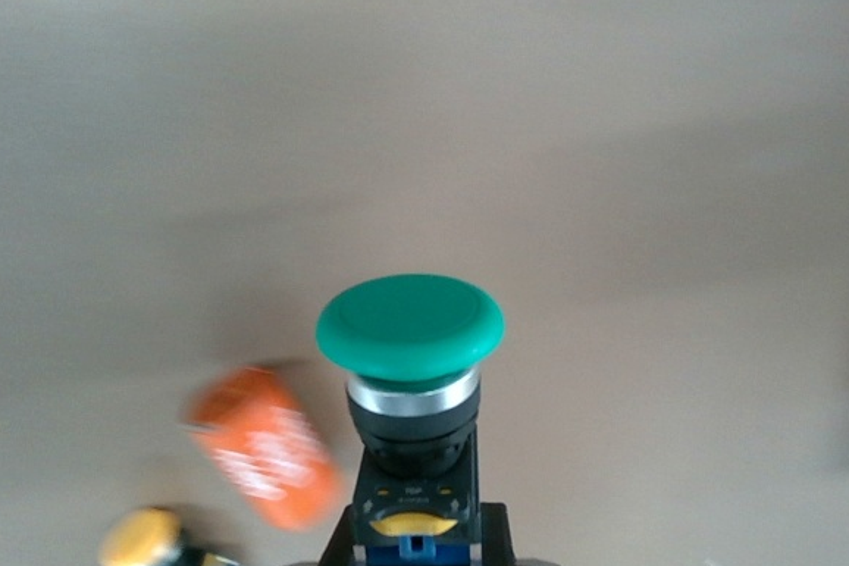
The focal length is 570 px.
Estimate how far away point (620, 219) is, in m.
0.264
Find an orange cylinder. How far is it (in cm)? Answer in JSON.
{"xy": [246, 421], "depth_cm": 26.6}
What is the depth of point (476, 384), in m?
0.116
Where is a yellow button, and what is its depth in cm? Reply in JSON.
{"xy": [141, 543], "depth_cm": 33.1}
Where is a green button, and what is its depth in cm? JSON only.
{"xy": [395, 328], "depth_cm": 10.9}
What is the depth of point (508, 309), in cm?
28.6
